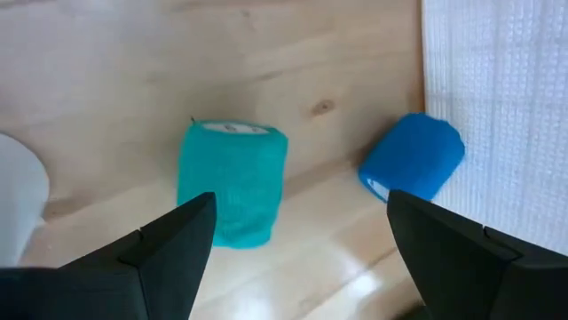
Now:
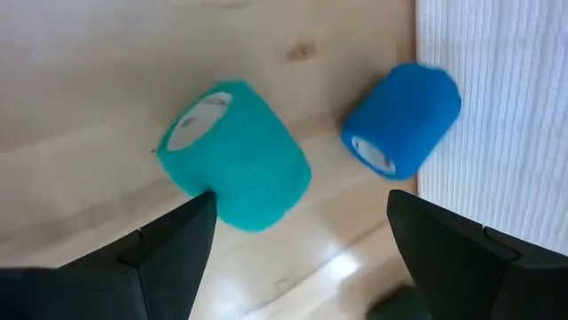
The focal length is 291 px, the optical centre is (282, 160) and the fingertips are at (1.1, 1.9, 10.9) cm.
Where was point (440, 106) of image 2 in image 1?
[445, 150]
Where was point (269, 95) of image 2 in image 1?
[295, 145]
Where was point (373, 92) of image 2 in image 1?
[385, 136]
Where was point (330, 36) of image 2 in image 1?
[347, 91]
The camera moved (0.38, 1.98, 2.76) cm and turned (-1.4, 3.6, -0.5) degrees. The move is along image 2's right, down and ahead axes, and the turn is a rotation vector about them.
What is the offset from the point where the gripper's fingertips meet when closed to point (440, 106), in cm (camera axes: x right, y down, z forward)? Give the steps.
Same point in image 1: (445, 150)
Lens distortion: small
With the camera's turn undone = (445, 150) rotated by (1.4, -3.6, 0.5) degrees = (422, 145)
Disparity in y = 145 - 106 = 39 px
Pixels from centre = 145 - 160 = -15 px
Depth = (focal length * move down - pixels from centre * move ahead) / disparity = (291 * 1.98 - (-15) * 2.76) / 39 = (576.18 - (-41.4)) / 39 = 617.58 / 39 = 15.8 cm
Right of the camera = (x - centre x) * depth / focal length = (440 - 282) * 15.8 / 291 = 8.6 cm
Down from the camera = (y - centre y) * depth / focal length = (106 - 160) * 15.8 / 291 = -2.9 cm
From the fingertips = (right, down, depth) - fingertips = (8.6, -2.9, 15.8) - (1.1, 1.9, 10.9) = (7.5, -4.8, 4.9) cm
Would closing now pinch that exact spot? no
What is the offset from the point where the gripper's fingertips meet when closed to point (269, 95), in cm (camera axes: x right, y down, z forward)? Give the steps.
Same point in image 1: (295, 145)
Lens distortion: small
With the camera's turn undone = (295, 145) rotated by (1.4, -3.6, 0.5) degrees = (277, 138)
Disparity in y = 138 - 95 = 43 px
Pixels from centre = 138 - 160 = -22 px
Depth = (focal length * move down - pixels from centre * move ahead) / disparity = (291 * 1.98 - (-22) * 2.76) / 43 = (576.18 - (-60.72)) / 43 = 636.9 / 43 = 14.8 cm
Right of the camera = (x - centre x) * depth / focal length = (269 - 282) * 14.8 / 291 = -0.7 cm
Down from the camera = (y - centre y) * depth / focal length = (95 - 160) * 14.8 / 291 = -3.3 cm
From the fingertips = (right, down, depth) - fingertips = (-0.7, -3.3, 14.8) - (1.1, 1.9, 10.9) = (-1.8, -5.2, 3.9) cm
Would closing now pinch that exact spot? no
